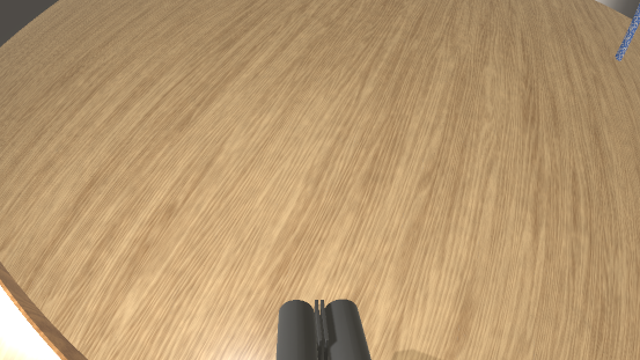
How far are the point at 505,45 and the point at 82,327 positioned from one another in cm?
251.8

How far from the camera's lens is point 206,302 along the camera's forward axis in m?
0.971

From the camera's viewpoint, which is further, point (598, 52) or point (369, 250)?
point (598, 52)

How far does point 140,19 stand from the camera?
2.193 metres

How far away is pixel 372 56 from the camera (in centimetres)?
168.3

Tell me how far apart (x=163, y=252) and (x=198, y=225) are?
6.24 inches

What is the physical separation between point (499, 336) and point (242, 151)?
113.5 centimetres

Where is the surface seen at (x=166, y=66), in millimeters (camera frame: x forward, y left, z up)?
(1734, 866, 651)

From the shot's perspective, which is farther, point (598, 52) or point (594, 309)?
point (598, 52)

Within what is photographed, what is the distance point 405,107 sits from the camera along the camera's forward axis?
1448 millimetres

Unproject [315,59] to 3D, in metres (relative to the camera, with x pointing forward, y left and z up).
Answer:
(1.676, 0.019, 0.615)

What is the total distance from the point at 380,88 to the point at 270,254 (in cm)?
91.2

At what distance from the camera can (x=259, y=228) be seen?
1122mm

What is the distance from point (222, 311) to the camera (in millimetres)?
955

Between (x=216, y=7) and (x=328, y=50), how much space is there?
1034mm

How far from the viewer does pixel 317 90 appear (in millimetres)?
1525

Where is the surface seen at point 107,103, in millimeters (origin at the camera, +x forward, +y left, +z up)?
(1583, 1154, 426)

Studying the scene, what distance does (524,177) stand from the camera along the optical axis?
1210 millimetres

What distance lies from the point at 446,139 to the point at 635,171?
1094mm

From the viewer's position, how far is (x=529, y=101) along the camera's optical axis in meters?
1.479
